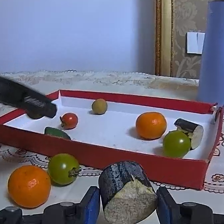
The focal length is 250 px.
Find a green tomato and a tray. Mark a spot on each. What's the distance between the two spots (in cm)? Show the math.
Green tomato: at (63, 169), depth ~ 25.0 cm
Tray: at (164, 169), depth ~ 25.3 cm
Offset across the image ~ 10.4 cm
Depth offset = 25.3 - 25.0 = 0.3 cm
Straight-line distance = sqrt(offset across the image**2 + depth offset**2) = sqrt(10.4**2 + 0.3**2) = 10.4 cm
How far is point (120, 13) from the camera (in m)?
1.017
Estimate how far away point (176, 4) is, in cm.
89.9
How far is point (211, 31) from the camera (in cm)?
45.0
